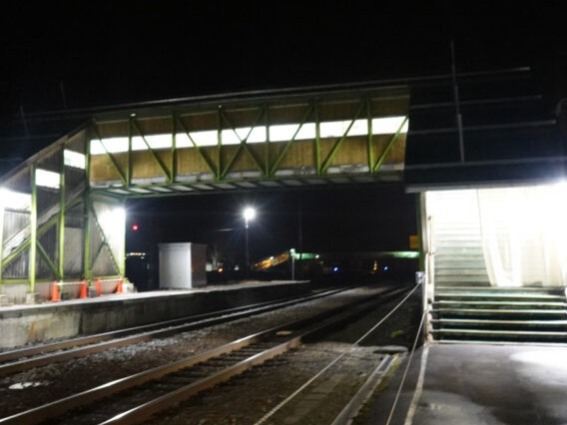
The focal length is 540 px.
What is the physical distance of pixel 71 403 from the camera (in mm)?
7468

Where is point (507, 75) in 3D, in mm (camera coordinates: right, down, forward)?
(7672, -4759, 19659)

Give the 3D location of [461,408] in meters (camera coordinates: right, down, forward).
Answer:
(2.16, 2.40, 7.05)

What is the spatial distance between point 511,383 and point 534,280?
753cm

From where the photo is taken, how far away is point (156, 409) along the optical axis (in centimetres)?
746

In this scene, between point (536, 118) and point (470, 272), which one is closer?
point (470, 272)

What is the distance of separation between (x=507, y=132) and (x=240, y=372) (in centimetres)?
1293

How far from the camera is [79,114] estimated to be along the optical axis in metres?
21.9

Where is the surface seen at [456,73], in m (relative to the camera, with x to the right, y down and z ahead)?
(5.98, -4.87, 19.66)

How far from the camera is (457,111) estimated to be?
62.5ft

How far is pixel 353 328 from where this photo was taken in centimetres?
1847

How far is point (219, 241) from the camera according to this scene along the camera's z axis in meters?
58.8

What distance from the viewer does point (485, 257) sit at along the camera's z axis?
15428mm

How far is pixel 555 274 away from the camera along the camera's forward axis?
14977 millimetres

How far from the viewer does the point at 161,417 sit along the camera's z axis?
732cm

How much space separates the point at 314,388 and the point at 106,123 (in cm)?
1660

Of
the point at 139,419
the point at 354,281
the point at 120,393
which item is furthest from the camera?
the point at 354,281

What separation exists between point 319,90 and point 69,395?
14.4 meters

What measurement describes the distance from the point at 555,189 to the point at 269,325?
9.42m

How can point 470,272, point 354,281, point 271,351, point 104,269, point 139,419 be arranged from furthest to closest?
point 354,281, point 104,269, point 470,272, point 271,351, point 139,419

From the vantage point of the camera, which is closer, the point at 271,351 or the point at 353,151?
the point at 271,351

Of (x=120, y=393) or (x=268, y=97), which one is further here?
(x=268, y=97)

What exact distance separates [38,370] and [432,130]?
14475 mm
